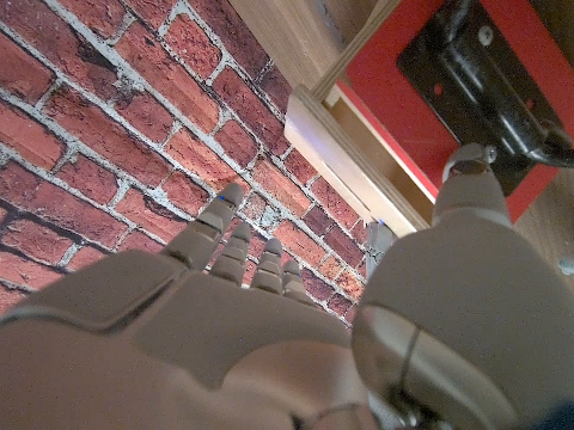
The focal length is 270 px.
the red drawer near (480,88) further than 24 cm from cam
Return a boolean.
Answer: False
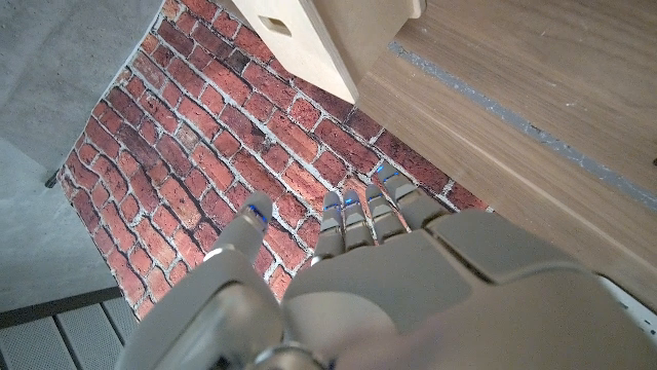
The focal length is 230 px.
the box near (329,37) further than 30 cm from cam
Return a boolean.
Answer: False
